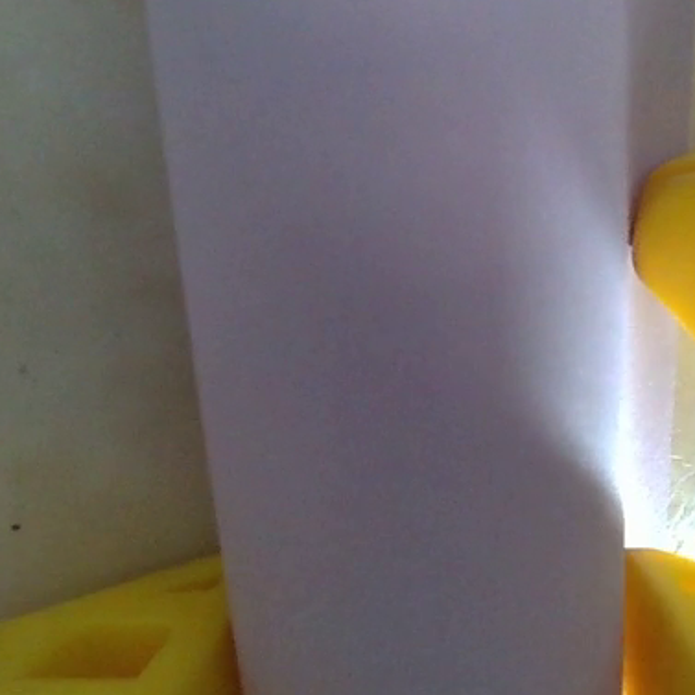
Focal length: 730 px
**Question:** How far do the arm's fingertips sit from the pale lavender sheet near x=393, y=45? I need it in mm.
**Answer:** Distance is 67 mm.

